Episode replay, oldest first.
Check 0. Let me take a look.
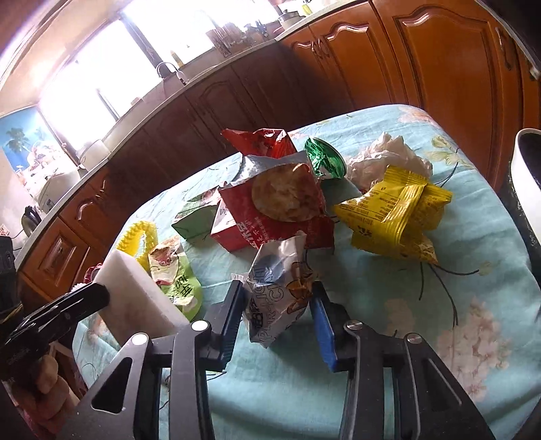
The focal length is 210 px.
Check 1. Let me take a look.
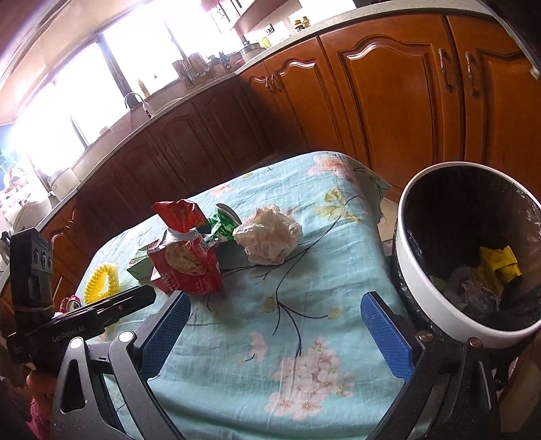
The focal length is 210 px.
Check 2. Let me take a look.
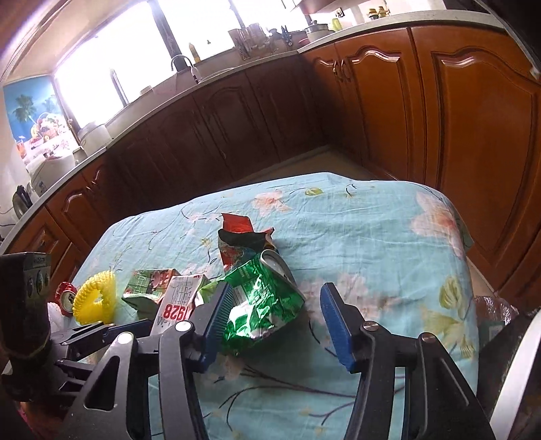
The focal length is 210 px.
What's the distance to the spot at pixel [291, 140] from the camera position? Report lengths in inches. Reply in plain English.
About 49.1 inches.
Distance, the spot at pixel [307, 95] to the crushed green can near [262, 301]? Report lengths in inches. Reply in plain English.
Around 50.9 inches, point to point.
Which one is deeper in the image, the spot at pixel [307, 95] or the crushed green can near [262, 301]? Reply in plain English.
It's the spot at pixel [307, 95].
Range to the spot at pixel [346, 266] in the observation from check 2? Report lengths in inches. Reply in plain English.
It's roughly 6.5 inches from the lens.
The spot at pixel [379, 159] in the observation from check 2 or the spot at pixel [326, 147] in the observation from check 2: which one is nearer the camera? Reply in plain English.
the spot at pixel [379, 159] in the observation from check 2
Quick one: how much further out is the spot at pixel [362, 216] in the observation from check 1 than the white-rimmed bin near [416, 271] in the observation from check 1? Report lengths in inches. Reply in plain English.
Depth difference is 3.8 inches.
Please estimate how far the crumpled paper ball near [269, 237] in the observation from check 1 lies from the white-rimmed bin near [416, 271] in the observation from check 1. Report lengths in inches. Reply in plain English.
Somewhere around 4.9 inches.
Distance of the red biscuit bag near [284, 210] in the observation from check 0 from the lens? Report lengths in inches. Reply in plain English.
Somewhere near 5.1 inches.
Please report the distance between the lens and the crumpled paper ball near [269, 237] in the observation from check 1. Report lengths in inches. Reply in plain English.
Roughly 7.3 inches from the viewpoint.
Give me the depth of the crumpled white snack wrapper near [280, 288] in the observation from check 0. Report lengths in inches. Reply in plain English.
It's 4.0 inches away.
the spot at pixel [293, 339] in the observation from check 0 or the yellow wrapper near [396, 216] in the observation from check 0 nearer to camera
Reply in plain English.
The closer one is the yellow wrapper near [396, 216] in the observation from check 0.
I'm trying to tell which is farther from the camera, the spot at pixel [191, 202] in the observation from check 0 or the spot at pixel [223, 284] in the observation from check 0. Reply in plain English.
The spot at pixel [191, 202] in the observation from check 0, I'd say.
